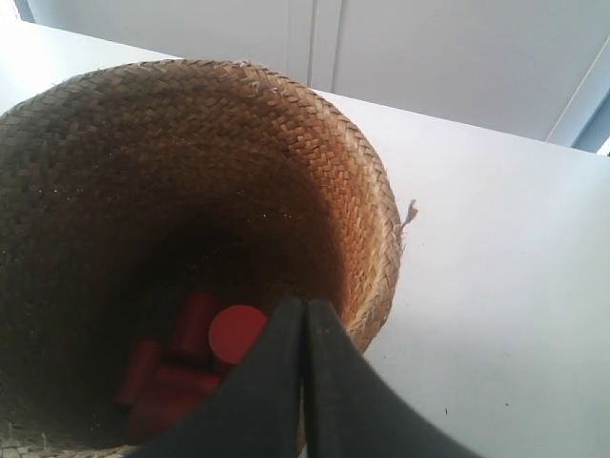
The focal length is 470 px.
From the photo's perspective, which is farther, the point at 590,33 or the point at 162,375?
the point at 590,33

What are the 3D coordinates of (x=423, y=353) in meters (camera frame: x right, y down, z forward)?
(0.118, 0.141, 0.464)

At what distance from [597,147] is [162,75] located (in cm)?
108.9

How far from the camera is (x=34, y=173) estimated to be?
0.313 m

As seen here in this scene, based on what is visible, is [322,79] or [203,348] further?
[322,79]

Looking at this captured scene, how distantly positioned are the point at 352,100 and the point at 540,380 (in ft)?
1.473

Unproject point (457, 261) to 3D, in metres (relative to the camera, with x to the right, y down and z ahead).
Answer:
(0.174, 0.059, 0.535)

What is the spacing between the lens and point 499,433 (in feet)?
1.380

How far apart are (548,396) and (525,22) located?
719 mm

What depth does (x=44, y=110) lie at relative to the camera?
1.012 ft

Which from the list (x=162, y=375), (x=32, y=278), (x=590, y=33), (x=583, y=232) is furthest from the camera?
(x=590, y=33)

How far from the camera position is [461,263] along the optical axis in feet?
1.750

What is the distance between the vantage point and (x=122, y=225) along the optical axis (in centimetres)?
40.3

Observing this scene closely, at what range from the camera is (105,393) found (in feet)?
1.320

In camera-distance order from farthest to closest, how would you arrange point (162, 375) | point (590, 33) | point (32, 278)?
point (590, 33), point (162, 375), point (32, 278)

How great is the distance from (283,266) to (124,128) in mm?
202

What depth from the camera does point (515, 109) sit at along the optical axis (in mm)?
1046

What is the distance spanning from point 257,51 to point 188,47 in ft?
0.528

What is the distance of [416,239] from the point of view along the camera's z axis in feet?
1.811

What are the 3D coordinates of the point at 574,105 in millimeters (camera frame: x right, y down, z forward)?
(581, -224, 1020)

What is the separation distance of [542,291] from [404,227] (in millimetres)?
161

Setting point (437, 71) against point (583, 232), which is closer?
point (583, 232)

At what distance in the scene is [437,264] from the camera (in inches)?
20.91
